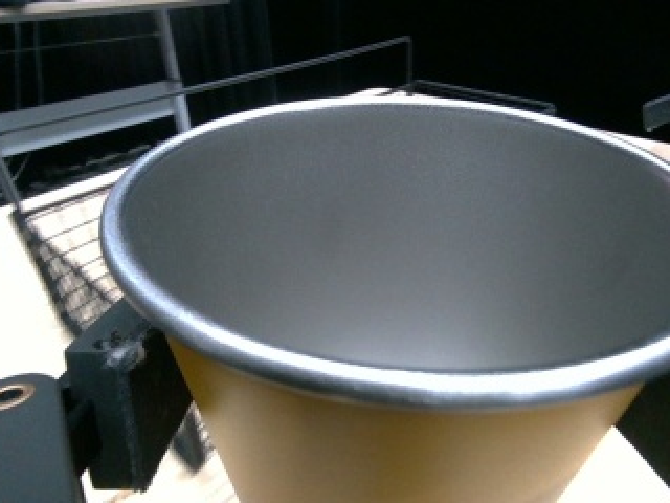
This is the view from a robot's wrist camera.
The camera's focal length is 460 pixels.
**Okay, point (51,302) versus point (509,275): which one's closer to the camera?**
point (509,275)

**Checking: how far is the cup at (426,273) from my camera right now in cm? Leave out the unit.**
10.0

